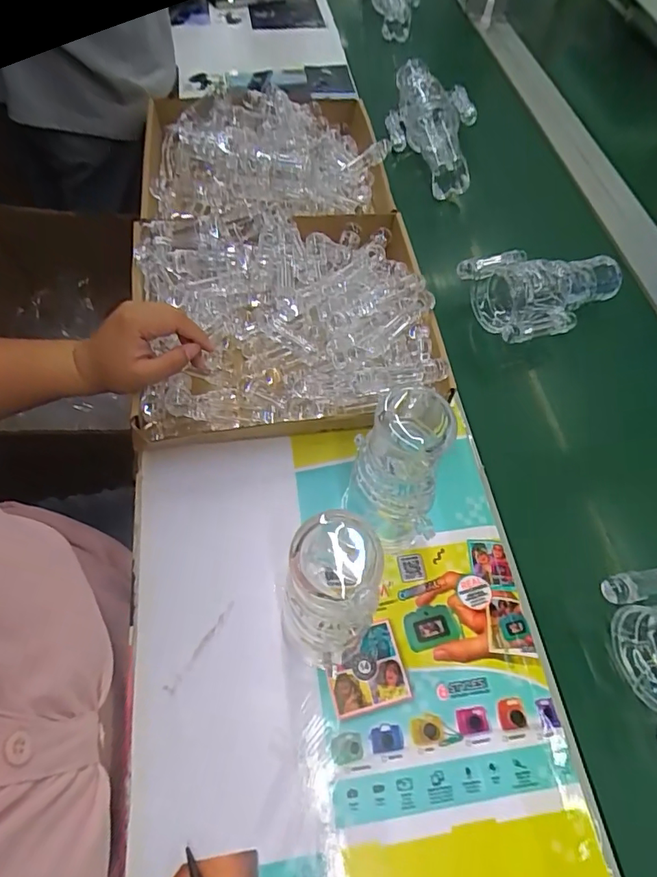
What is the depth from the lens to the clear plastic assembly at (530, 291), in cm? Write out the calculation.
Edges: (470, 306), (622, 276)
Actual size across the line of sight ≈ 18.6 cm
Apparent size = √((622 − 470)² + (306 − 276)²) = 155 px
Focal length ≈ 500 px
Depth = focal length × actual size / apparent size = 500 × 18.6 / 155 = 60.0 cm
